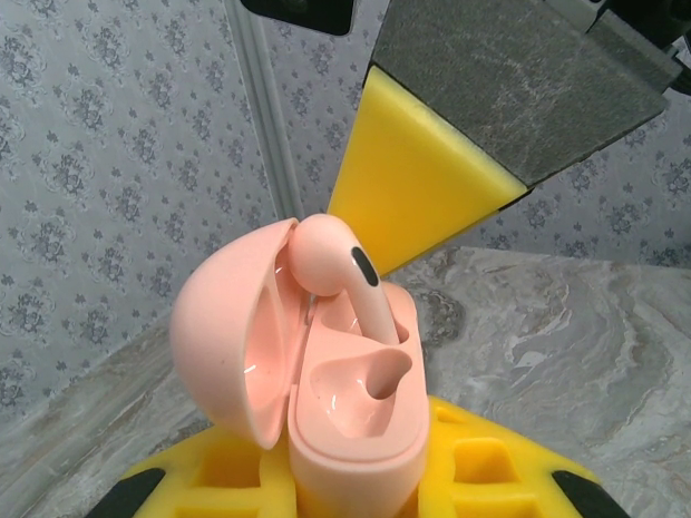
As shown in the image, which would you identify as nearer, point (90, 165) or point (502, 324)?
point (502, 324)

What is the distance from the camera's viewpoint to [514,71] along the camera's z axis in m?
0.077

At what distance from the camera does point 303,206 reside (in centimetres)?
90.8

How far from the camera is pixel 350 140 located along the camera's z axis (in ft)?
0.266

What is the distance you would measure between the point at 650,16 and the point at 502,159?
0.220ft

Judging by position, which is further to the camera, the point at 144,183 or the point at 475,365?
the point at 144,183

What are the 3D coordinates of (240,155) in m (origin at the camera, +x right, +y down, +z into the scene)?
(-0.192, -0.189, 0.798)

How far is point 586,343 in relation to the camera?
46.5 cm

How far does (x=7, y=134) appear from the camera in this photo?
0.484 meters

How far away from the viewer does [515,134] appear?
76 mm

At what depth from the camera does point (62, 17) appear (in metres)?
0.522

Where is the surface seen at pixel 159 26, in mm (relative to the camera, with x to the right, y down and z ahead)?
(-269, -337, 631)

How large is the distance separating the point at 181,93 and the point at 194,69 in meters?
0.049

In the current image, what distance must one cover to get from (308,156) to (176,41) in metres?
0.289

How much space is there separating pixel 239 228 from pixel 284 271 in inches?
29.79

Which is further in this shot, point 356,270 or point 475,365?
point 475,365

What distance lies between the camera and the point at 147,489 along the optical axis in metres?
0.058
